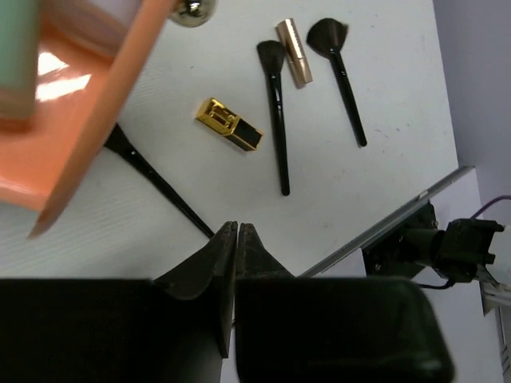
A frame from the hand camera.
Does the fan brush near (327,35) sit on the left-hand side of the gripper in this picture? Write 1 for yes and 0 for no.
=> 0
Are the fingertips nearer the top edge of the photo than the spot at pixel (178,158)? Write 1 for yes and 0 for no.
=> 0.
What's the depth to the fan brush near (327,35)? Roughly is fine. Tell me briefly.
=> Depth: 425 mm.
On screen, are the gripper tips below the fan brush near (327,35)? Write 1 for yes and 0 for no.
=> 1.
